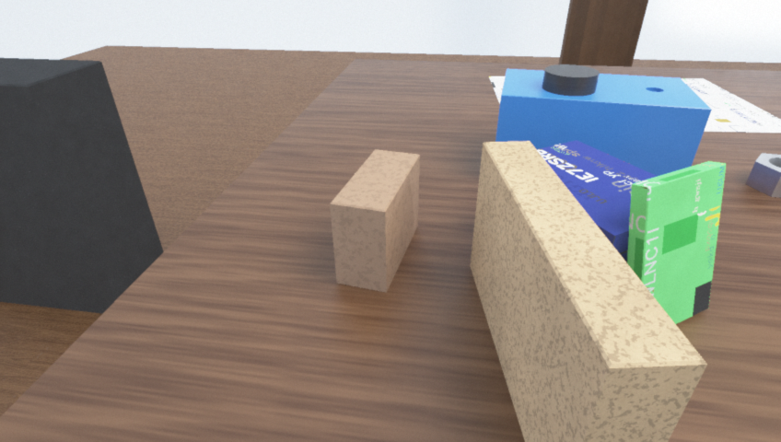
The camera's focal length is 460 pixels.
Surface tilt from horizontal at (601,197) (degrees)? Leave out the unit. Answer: 0
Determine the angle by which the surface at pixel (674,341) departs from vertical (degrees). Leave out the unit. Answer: 90
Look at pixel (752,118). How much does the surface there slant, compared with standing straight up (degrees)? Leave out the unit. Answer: 90
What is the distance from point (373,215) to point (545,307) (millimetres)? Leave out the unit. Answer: 107
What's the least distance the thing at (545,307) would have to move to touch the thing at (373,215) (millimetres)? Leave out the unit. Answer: 42
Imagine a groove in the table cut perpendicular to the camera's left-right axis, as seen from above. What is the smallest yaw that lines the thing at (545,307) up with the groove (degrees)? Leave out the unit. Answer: 2
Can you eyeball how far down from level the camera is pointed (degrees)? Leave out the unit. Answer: 32
